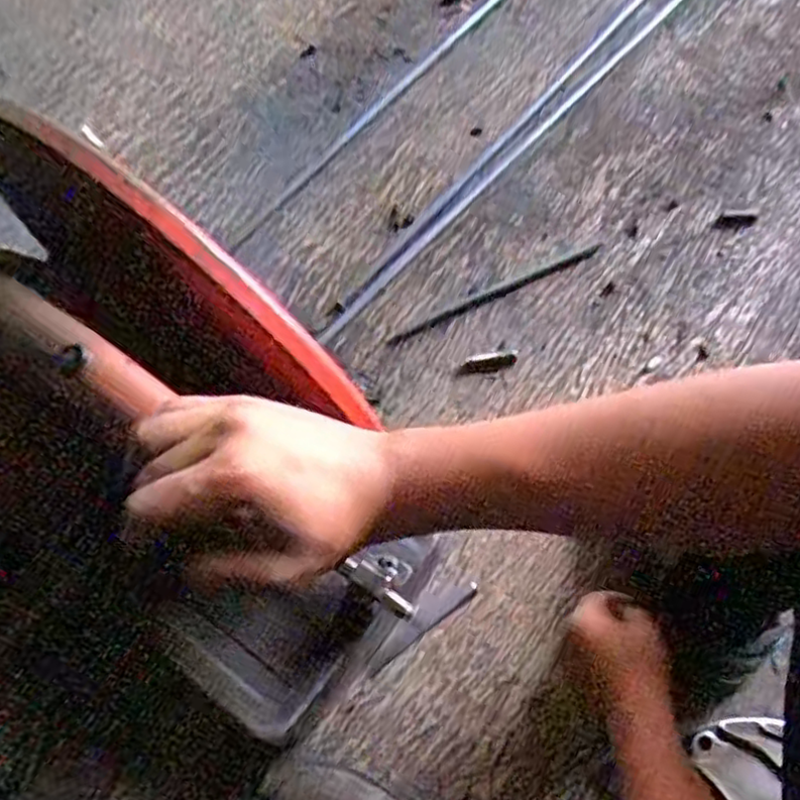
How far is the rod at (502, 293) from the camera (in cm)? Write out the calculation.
Endpoints: (387, 340), (600, 246)
Actual size ≈ 27.8 cm
Apparent size = √((600 − 387)² + (340 − 246)²) = 233 px
Focal length ≈ 680 px
Depth = focal length × actual size / apparent size = 680 × 27.8 / 233 = 81.1 cm
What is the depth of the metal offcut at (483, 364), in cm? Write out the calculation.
Endpoints: (458, 367), (517, 359)
Actual size ≈ 6.8 cm
Apparent size = √((517 − 458)² + (367 − 359)²) = 60 px
Depth = focal length × actual size / apparent size = 680 × 6.8 / 60 = 77.1 cm
